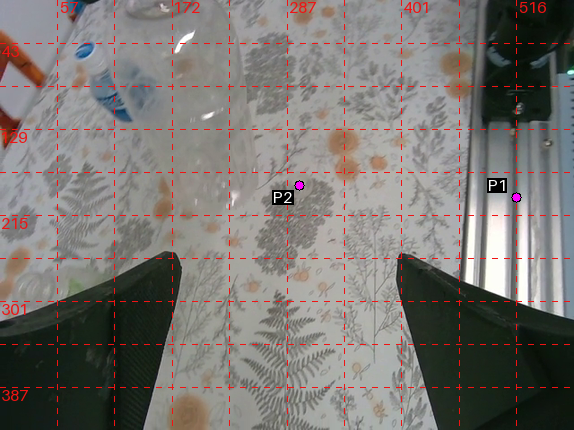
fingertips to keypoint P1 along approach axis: 180 mm
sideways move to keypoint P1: 249 mm right
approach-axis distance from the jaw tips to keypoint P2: 229 mm
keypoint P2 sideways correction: 15 mm right
